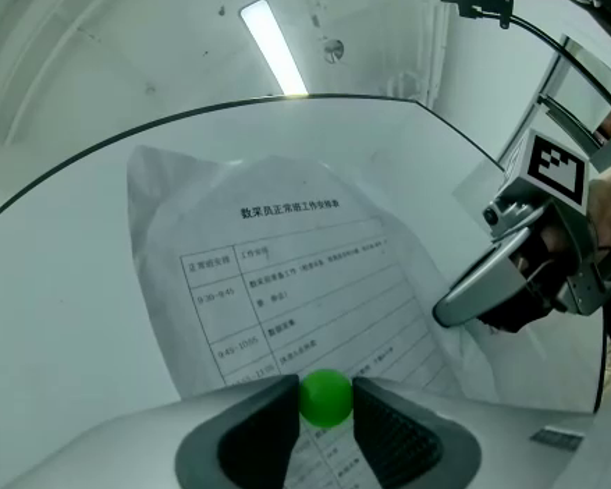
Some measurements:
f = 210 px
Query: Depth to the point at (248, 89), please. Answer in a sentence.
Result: The distance between the lens and the point at (248, 89) is 1.981 meters.
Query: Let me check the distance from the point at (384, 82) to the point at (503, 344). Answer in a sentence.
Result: The direct distance between the point at (384, 82) and the point at (503, 344) works out to 3.382 meters.
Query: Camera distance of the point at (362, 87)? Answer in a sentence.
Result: The scene depth at the point at (362, 87) is 2.406 meters.
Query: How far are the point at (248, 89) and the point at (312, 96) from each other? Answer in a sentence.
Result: The segment joining the point at (248, 89) and the point at (312, 96) has a length of 2.116 meters.
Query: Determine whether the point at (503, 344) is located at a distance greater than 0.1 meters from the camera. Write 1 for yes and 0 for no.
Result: 1
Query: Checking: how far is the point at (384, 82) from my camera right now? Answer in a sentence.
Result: Looking through the camera, the point at (384, 82) is about 2.445 meters away.
